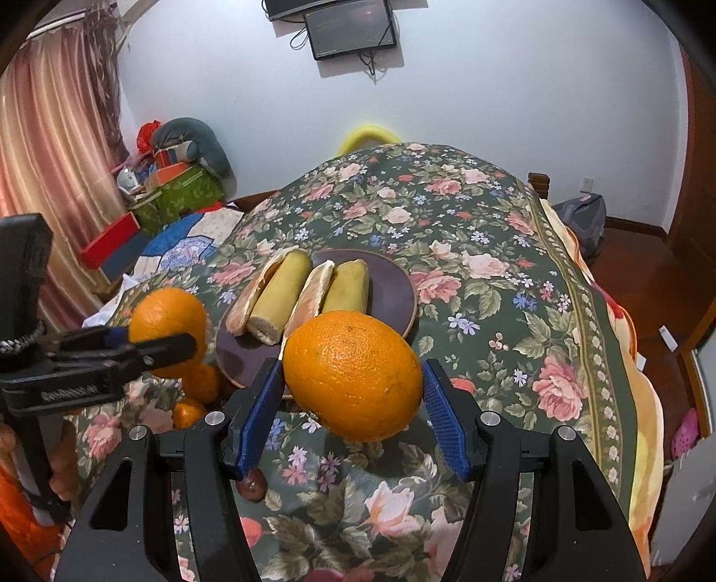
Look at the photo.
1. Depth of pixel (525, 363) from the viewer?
7.5in
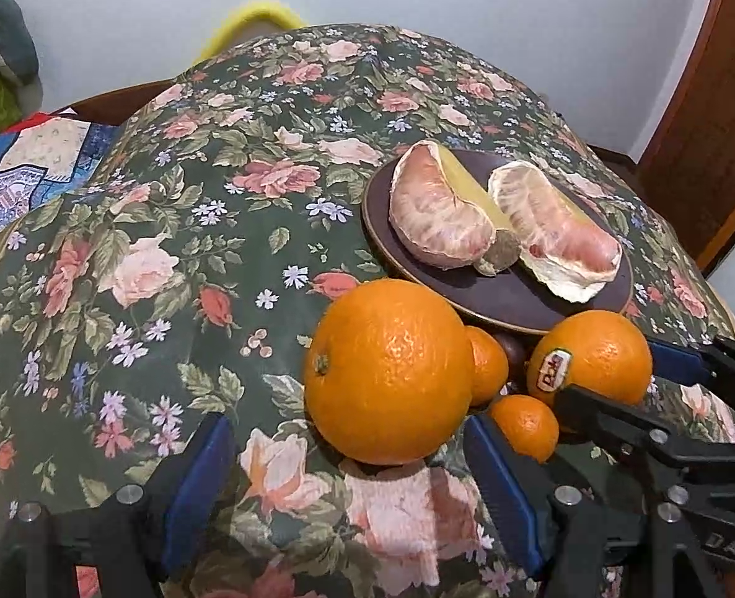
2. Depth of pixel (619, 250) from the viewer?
7.3in
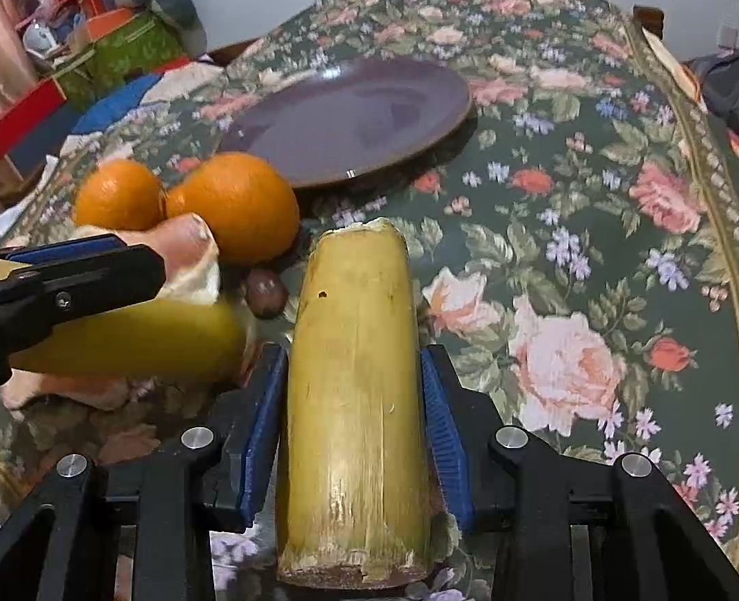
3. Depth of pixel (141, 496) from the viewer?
2.4in
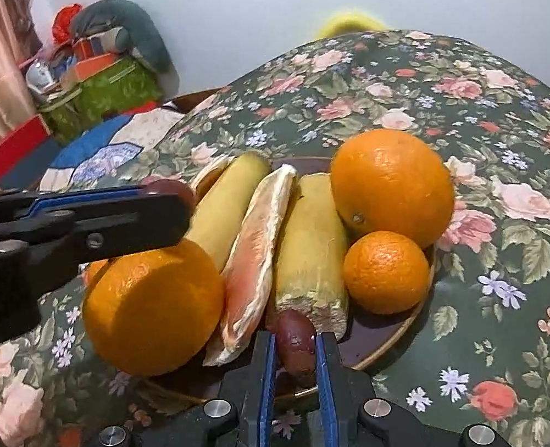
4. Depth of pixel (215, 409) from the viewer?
2.9in
